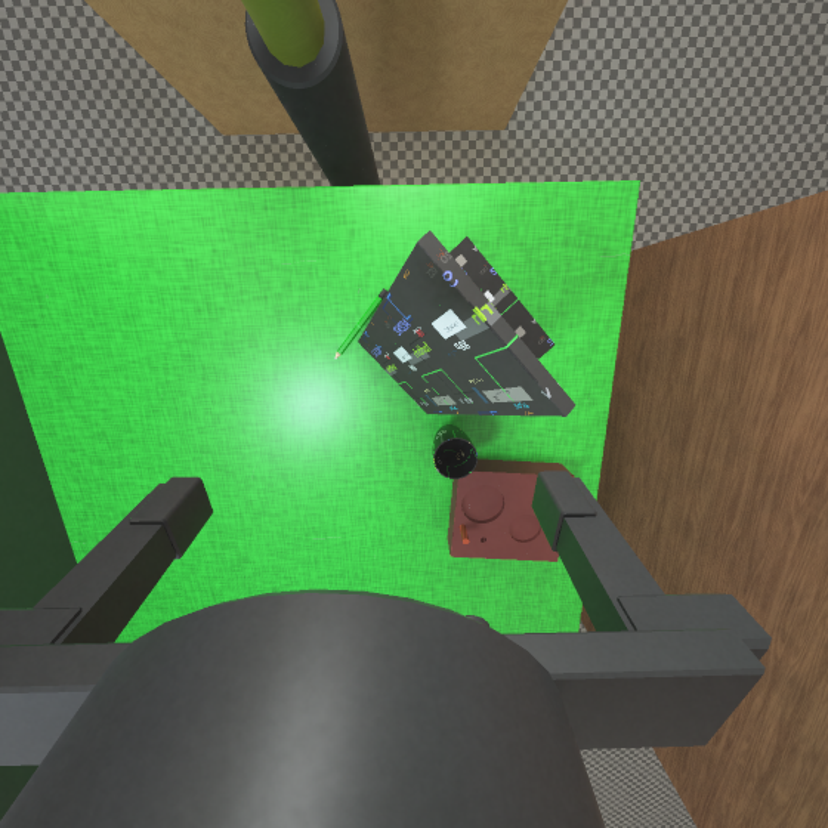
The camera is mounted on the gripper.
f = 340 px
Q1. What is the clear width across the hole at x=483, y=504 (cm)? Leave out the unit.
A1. 5

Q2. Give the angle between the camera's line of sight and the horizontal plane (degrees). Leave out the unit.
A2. 74

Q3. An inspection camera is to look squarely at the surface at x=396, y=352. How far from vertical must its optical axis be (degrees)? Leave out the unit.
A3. 68

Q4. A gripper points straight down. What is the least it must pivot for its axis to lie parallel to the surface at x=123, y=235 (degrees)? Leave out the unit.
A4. 90

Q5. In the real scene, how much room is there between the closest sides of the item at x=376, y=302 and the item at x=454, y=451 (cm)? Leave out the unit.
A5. 15

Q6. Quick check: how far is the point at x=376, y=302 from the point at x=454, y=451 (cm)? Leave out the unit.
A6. 21

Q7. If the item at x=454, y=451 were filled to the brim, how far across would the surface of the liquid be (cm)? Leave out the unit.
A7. 5

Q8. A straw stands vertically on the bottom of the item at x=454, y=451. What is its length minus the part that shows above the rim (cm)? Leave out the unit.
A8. 6

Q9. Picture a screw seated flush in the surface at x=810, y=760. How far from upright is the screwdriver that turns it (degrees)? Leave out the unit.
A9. 90

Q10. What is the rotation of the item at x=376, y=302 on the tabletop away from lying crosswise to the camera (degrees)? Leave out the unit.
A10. 51

